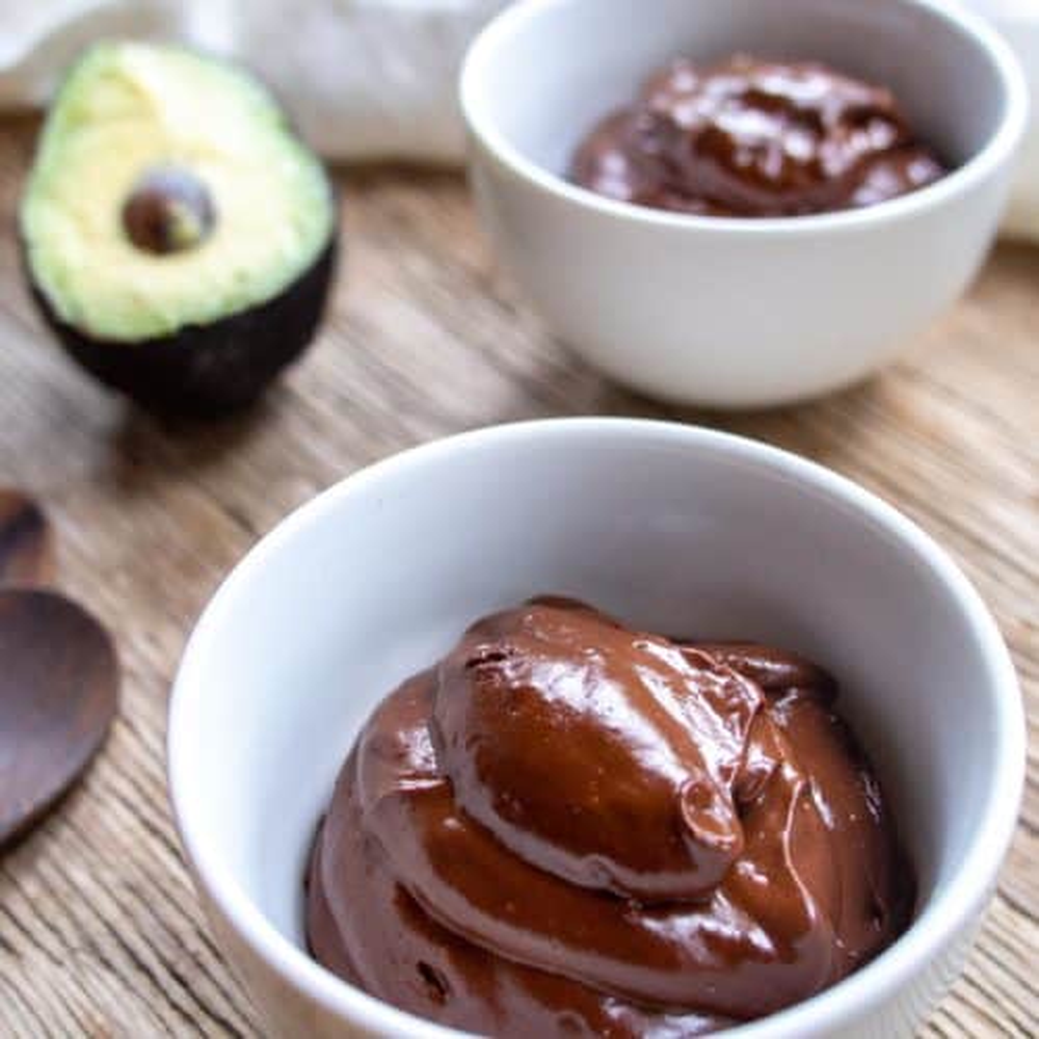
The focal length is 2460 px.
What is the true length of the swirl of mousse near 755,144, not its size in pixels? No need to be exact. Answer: That's around 8 cm.
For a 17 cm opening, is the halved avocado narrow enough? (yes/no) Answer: yes
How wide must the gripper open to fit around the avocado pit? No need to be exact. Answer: Something like 2 cm.
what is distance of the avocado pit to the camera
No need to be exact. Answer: I'd estimate 54 cm.
